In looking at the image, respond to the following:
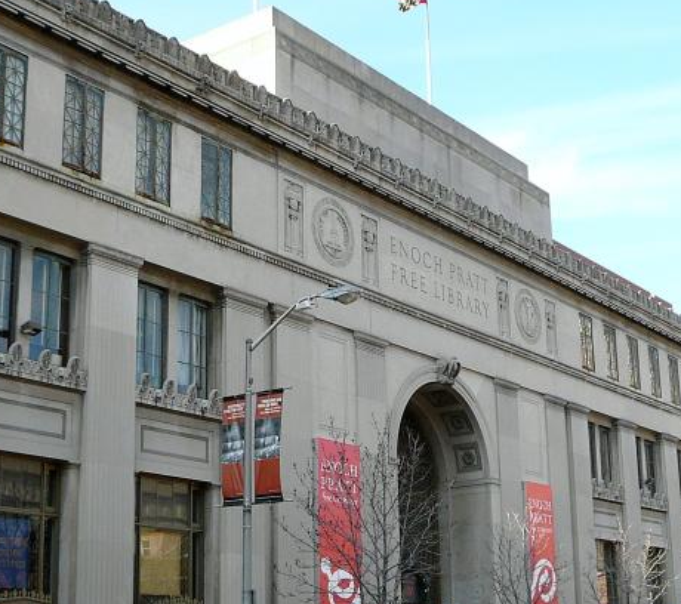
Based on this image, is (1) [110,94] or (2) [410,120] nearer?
(1) [110,94]

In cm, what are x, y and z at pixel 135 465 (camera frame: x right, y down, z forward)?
(-493, 393, 2832)

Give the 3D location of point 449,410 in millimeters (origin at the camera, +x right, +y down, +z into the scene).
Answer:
(3852, 3860, 42297)

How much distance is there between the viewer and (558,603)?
143 feet

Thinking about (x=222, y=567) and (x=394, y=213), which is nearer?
(x=222, y=567)

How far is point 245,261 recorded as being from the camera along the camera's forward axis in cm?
3282

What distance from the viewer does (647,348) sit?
184 feet

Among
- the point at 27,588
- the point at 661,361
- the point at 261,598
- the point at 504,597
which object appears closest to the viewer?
the point at 27,588

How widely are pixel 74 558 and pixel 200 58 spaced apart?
13.9 meters

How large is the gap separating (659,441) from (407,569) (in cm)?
2175

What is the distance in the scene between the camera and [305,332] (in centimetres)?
3445

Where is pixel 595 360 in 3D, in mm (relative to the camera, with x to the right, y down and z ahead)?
(10774, 2481, 50774)

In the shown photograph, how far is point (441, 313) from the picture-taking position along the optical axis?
134ft

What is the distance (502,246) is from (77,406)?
21704 mm

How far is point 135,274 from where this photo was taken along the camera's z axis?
29.2 metres

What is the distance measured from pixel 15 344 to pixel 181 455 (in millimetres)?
5749

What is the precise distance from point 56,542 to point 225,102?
13.0m

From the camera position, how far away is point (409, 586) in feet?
137

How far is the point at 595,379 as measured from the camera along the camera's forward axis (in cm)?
5011

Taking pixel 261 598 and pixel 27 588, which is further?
pixel 261 598

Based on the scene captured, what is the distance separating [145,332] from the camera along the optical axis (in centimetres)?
3008

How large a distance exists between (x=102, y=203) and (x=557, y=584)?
23727 mm

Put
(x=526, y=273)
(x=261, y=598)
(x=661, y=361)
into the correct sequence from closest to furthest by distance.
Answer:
(x=261, y=598) → (x=526, y=273) → (x=661, y=361)
